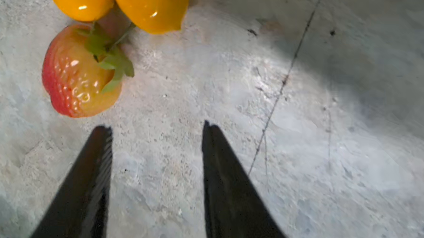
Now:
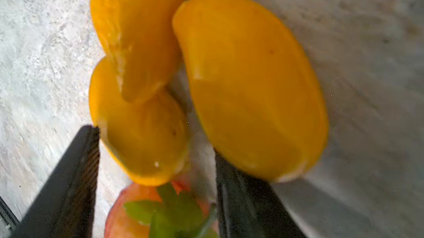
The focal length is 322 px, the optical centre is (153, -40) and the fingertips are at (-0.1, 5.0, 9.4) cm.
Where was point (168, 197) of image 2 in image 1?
[96, 26]
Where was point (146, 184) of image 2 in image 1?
[83, 20]
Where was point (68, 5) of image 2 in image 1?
out of view
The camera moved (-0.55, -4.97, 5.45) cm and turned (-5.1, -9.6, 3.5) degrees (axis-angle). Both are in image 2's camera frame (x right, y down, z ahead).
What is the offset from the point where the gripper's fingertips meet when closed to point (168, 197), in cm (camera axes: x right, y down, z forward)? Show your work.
Match in image 1: (96, 26)
Lens distortion: small
With the camera's turn undone = (96, 26) rotated by (5.1, 9.6, -3.5) degrees = (154, -3)
Parallax in y = -3 - 197 = -200 px
Pixels from centre = -3 - (-40) = 37 px
Depth = (focal length * move down - pixels from centre * move ahead) / parallax = (322 * (-4.97) - 37 * 5.45) / (-200) = (-1600.34 - 201.65) / (-200) = -1801.99 / (-200) = 9.0 cm
Right of the camera ≈ 0.4 cm
Down from the camera ≈ 6.2 cm
Offset = (right, down, depth) - fingertips = (0.4, 6.2, 9.0) - (-0.1, 5.0, 9.4) = (0.5, 1.2, -0.4) cm
Between the fingers? yes
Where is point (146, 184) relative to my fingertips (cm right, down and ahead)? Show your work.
Match in image 1: (83, 20)
Lens distortion: small
With the camera's turn undone = (83, 20) rotated by (5.1, 9.6, -3.5) degrees = (141, -8)
Parallax in y = -8 - 184 = -192 px
Pixels from centre = -8 - (-40) = 32 px
Depth = (focal length * move down - pixels from centre * move ahead) / parallax = (322 * (-4.97) - 32 * 5.45) / (-192) = (-1600.34 - 174.4) / (-192) = -1774.74 / (-192) = 9.2 cm
Right of the camera ≈ -0.2 cm
Down from the camera ≈ 6.0 cm
Offset = (right, down, depth) - fingertips = (-0.2, 6.0, 9.2) - (-0.1, 5.0, 9.4) = (-0.1, 1.0, -0.2) cm
Between the fingers? yes
